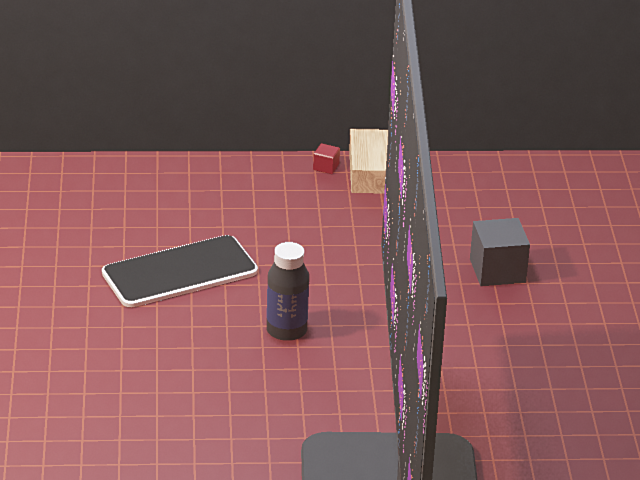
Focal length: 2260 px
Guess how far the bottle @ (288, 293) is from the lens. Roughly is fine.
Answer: about 2.3 metres
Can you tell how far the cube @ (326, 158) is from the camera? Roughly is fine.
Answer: about 2.6 metres
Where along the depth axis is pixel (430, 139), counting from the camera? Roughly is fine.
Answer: about 3.0 metres
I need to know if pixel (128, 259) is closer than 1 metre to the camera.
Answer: nope
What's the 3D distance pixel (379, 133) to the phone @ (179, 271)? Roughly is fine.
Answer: about 0.3 metres
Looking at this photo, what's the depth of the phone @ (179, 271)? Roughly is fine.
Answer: about 2.5 metres
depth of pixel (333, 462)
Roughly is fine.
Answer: about 2.2 metres
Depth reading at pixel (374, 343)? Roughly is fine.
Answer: about 2.4 metres
